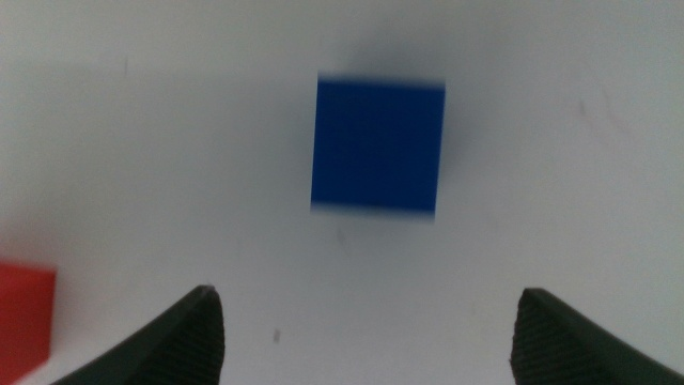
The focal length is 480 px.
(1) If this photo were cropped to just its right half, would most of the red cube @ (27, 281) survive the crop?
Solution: no
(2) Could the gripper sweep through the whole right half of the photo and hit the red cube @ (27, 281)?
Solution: no
